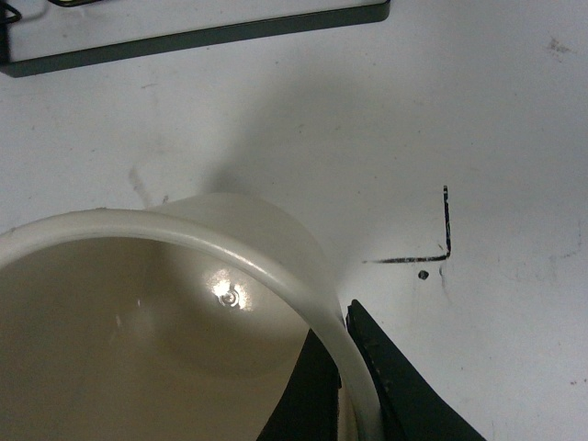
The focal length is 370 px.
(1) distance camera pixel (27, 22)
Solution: 21.0 centimeters
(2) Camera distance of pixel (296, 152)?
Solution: 18.7 centimeters
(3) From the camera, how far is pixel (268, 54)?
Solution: 19.1 centimeters
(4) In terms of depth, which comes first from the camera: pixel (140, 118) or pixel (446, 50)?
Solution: pixel (446, 50)
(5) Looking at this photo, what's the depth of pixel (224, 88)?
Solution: 19.4 centimeters
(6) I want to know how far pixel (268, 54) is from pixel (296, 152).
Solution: 5.4 centimeters
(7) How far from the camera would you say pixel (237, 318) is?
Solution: 15.6 centimeters
